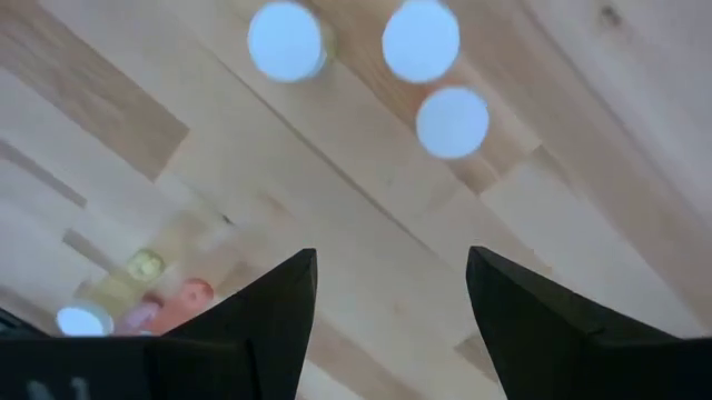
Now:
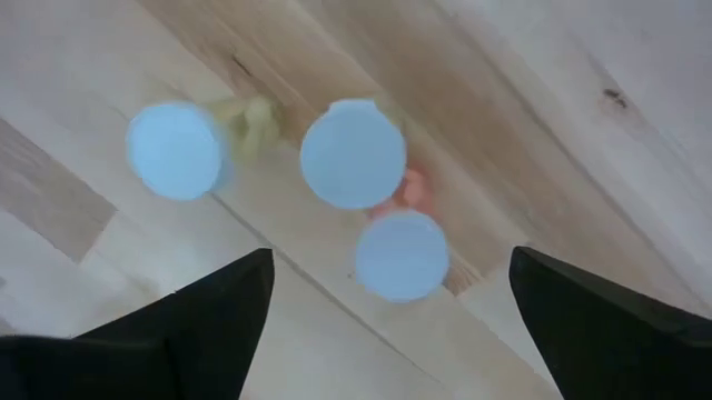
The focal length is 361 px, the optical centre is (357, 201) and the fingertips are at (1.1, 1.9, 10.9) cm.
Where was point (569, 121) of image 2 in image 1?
[572, 36]
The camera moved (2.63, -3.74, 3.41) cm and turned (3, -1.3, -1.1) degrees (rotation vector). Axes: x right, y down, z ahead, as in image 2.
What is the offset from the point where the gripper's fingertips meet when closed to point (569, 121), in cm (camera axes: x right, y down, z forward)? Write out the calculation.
In image 1: (572, 36)
Lens distortion: small
Without the rotation = (572, 36) rotated by (-3, 1.3, 1.1) degrees = (581, 60)
Disparity in y = 60 - 121 = -61 px
Pixels from centre = 60 - 201 = -141 px
Depth = (focal length * move down - pixels from centre * move ahead) / disparity = (361 * (-3.74) - (-141) * 3.41) / (-61) = (-1350.14 - (-480.81)) / (-61) = -869.33 / (-61) = 14.3 cm
Right of the camera = (x - centre x) * depth / focal length = (569 - 357) * 14.3 / 361 = 8.4 cm
Down from the camera = (y - centre y) * depth / focal length = (121 - 201) * 14.3 / 361 = -3.2 cm
From the fingertips = (right, down, depth) - fingertips = (8.4, -3.2, 14.3) - (1.1, 1.9, 10.9) = (7.3, -5.1, 3.4) cm
Between the fingers? no
